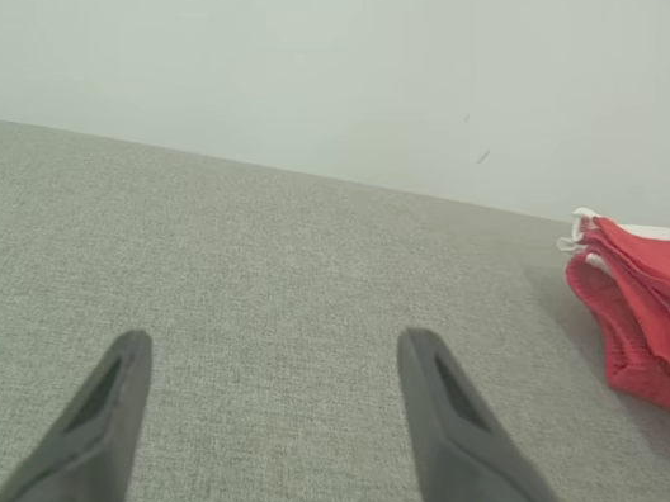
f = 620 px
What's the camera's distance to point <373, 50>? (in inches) 25.3 in
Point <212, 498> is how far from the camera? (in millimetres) 200 mm
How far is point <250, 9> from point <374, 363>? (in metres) 0.449 m
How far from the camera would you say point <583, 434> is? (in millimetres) 274 mm
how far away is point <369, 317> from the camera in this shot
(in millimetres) 309 mm
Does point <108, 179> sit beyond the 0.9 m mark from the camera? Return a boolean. false
